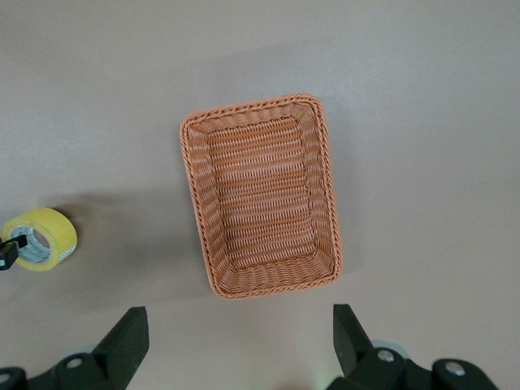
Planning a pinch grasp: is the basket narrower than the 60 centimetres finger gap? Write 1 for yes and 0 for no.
1
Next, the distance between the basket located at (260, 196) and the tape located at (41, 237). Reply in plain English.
From the basket to the tape it is 41.4 centimetres.
